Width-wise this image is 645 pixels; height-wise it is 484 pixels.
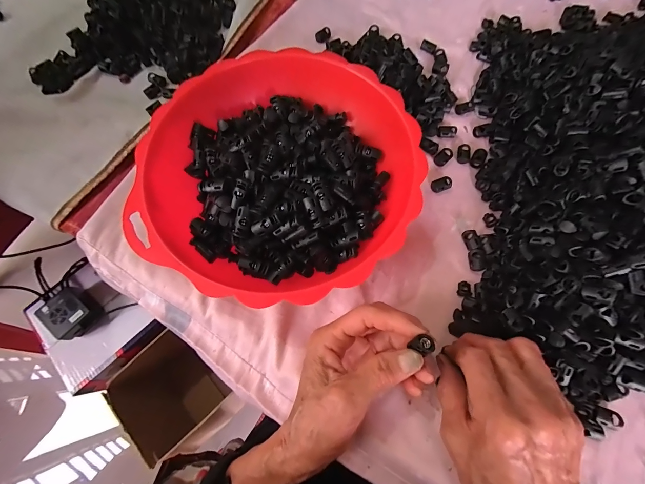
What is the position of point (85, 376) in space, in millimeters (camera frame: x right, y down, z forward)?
(-451, 256, 559)

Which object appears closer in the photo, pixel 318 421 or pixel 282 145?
pixel 318 421

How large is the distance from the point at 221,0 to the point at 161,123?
0.865 ft

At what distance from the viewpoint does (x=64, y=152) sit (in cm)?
31.7

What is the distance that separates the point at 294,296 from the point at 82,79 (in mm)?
398

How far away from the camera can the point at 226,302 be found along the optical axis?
0.921ft

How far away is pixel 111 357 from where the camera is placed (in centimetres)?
57.0

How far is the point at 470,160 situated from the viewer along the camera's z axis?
0.323 metres

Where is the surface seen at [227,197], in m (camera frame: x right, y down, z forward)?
(-0.084, -0.039, 0.260)

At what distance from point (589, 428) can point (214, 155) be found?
0.394m

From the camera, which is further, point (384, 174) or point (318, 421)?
point (384, 174)

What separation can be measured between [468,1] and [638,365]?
0.473 m

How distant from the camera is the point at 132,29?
371 millimetres

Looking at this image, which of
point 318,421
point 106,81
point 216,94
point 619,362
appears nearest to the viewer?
point 318,421

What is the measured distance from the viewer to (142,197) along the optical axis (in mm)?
249

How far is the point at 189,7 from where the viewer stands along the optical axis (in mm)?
379

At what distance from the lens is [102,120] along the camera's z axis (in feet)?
1.147

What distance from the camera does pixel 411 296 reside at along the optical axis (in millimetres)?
281

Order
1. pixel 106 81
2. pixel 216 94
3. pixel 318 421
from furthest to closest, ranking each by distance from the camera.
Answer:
pixel 106 81, pixel 216 94, pixel 318 421

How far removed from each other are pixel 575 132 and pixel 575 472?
0.277 m

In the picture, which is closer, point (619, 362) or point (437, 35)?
point (619, 362)

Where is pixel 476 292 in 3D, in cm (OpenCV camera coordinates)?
(14.4, 4.7, 27.4)

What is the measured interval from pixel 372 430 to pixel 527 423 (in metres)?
0.118
